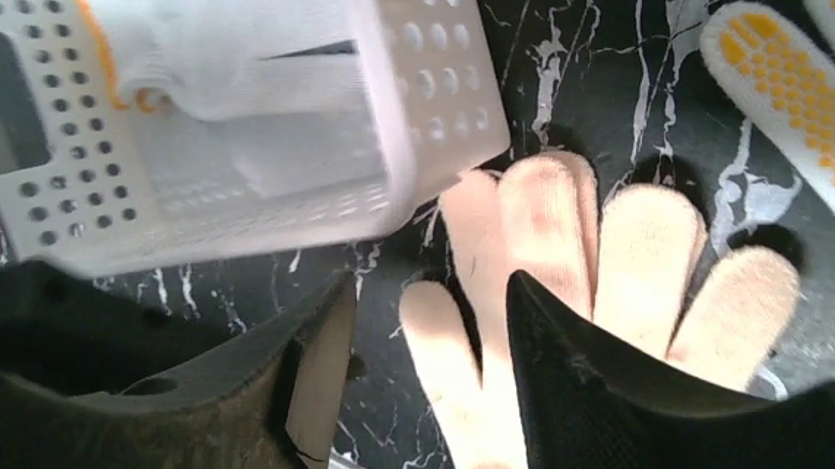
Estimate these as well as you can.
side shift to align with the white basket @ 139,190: Left: 0.194 m.
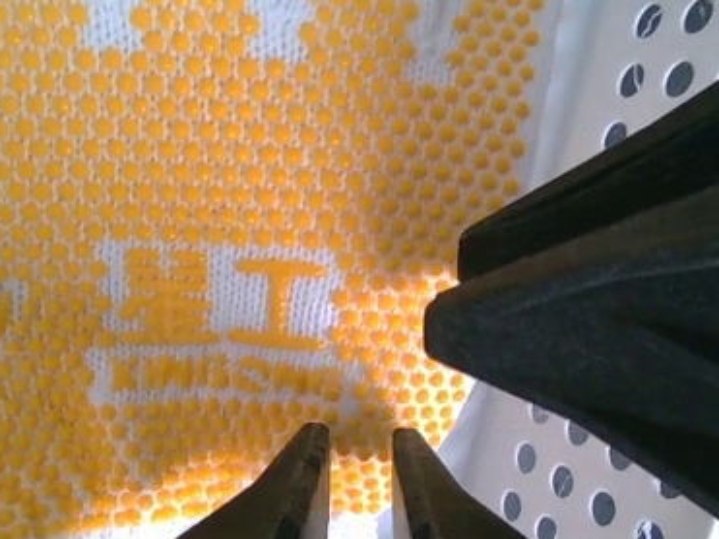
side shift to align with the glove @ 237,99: Left: 0.022 m.
